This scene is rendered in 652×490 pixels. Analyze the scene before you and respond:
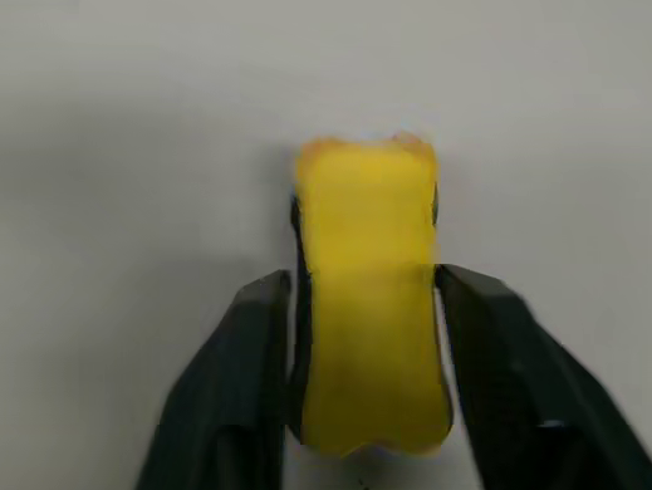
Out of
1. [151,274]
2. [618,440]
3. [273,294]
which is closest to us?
[618,440]

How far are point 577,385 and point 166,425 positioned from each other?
0.183 ft

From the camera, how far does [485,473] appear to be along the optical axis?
7.9 cm

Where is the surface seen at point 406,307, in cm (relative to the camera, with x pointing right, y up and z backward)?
(1.6, -1.2, -9.9)

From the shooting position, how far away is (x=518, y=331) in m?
0.075

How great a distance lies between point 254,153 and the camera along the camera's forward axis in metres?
0.141

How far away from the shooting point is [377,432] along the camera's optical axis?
0.095 metres

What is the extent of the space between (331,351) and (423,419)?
22 mm

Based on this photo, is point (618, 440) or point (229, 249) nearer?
point (618, 440)

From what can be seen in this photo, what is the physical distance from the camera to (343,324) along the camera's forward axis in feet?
0.319

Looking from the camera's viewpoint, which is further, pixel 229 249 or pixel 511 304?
pixel 229 249

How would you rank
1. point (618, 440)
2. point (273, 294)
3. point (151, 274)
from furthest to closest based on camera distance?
1. point (151, 274)
2. point (273, 294)
3. point (618, 440)

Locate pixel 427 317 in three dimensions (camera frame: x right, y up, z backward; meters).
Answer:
(0.020, -0.014, -0.099)

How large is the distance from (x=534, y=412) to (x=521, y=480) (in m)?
0.012

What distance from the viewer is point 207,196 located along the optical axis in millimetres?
134

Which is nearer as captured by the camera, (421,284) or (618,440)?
(618,440)

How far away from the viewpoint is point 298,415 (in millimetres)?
96

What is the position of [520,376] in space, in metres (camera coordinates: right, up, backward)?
(0.027, -0.018, -0.068)

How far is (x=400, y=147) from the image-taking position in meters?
0.114

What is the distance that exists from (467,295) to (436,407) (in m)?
0.024

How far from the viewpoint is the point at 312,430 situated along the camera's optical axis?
0.313ft

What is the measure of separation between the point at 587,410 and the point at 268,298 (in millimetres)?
50
